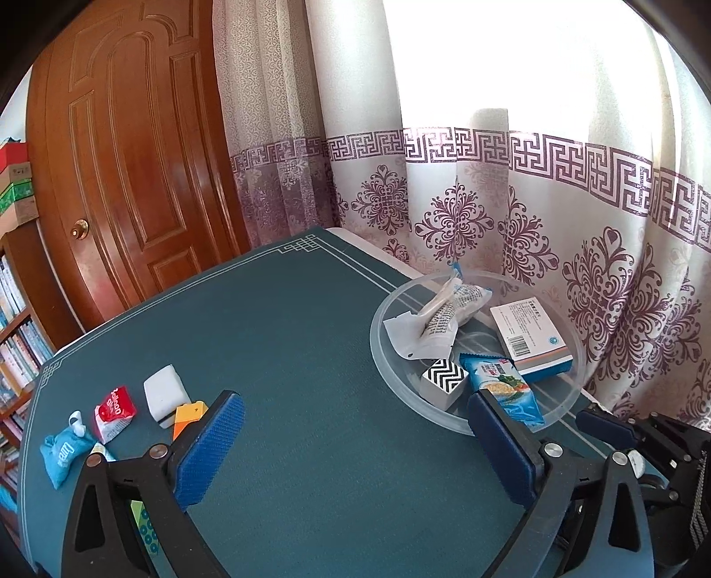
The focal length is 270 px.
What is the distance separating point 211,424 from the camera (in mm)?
80

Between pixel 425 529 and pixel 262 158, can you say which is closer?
pixel 425 529

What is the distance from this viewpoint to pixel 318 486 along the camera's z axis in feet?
0.589

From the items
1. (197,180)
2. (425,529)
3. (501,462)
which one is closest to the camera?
(501,462)

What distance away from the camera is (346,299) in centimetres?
36.7

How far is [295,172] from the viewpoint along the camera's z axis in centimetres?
51.4

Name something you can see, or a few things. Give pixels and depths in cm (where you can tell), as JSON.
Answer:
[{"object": "worktop", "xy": [311, 347], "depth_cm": 30.2}, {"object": "zigzag box", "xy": [445, 380], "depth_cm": 21.1}, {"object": "white wrapper", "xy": [438, 320], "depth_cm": 25.5}, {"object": "white block", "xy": [165, 394], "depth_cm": 22.2}, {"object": "red packet", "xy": [113, 411]}, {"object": "clear bowl", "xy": [382, 356]}]

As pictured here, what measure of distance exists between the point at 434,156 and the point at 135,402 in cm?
48.6

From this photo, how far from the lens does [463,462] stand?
182mm

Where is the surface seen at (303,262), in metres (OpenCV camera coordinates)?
(-0.095, -0.088, 0.464)

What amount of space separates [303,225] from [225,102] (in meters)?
0.392

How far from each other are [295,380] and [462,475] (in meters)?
0.181

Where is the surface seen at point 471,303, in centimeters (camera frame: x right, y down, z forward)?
(12.2, -0.9, 27.5)

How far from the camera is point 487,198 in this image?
13.58 inches

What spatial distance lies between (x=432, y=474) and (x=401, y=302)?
7.36 inches

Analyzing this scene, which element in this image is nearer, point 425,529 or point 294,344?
point 425,529

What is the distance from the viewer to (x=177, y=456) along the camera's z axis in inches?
2.40

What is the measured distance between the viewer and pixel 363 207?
50.8 cm
